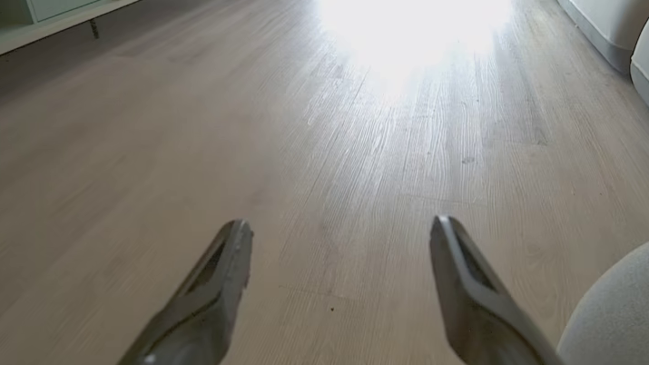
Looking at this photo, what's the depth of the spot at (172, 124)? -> 1.19 m.
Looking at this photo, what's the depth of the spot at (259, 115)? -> 1.23 m.
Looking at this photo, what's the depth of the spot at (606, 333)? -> 0.34 m.
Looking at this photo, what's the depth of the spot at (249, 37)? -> 1.81 m.
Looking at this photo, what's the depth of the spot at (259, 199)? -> 0.92 m.
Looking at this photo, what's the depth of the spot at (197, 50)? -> 1.68 m.
